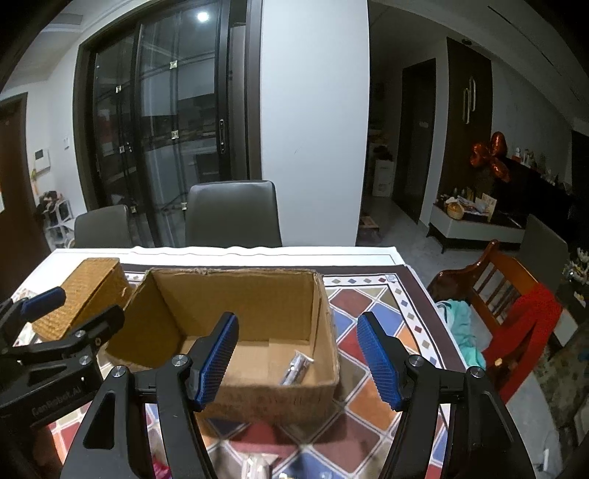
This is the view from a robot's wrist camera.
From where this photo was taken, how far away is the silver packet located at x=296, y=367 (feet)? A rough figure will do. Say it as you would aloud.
one foot
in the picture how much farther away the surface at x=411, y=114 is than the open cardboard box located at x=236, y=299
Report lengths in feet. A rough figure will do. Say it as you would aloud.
seven feet
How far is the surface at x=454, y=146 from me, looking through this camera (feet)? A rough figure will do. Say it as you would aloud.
six feet
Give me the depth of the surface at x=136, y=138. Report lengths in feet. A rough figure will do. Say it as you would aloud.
four feet
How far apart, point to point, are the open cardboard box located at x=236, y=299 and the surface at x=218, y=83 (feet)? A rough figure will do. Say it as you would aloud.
four feet
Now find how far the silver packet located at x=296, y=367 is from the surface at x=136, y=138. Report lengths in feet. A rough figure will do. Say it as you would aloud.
six feet
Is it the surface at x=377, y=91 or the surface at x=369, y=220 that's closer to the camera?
the surface at x=369, y=220
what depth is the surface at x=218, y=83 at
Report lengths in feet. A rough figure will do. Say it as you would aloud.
three feet
